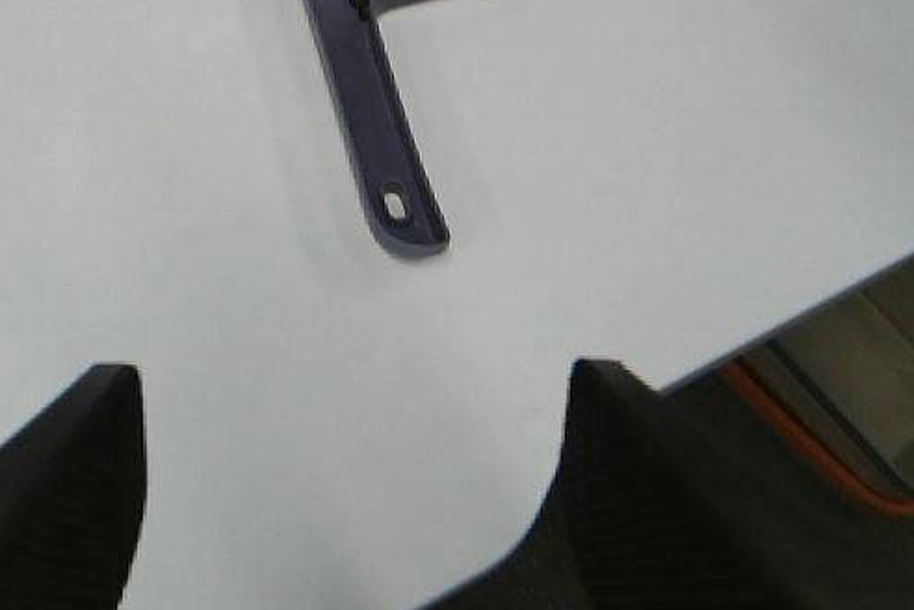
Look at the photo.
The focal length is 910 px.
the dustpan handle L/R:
right
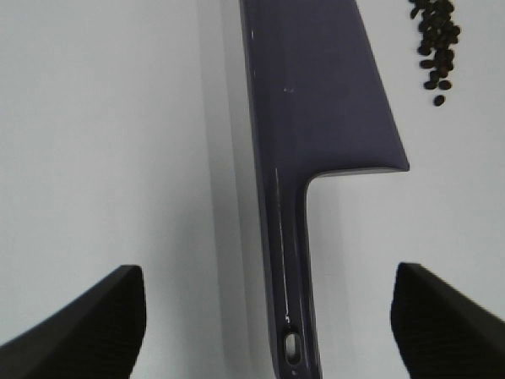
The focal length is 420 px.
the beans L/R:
right
